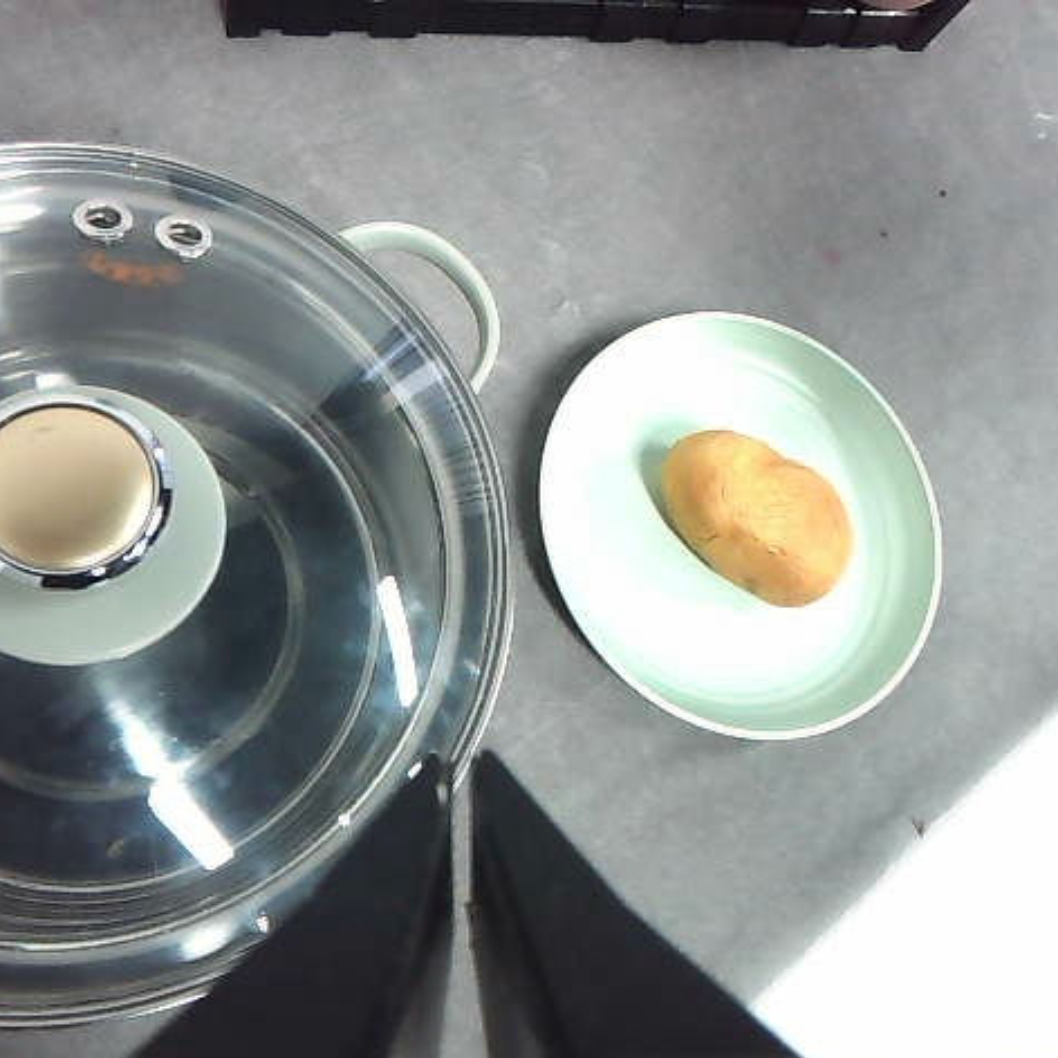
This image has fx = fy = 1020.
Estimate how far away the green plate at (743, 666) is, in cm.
47.6
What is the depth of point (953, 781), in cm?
49.6
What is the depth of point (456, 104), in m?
0.522
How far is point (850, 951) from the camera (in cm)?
45.9
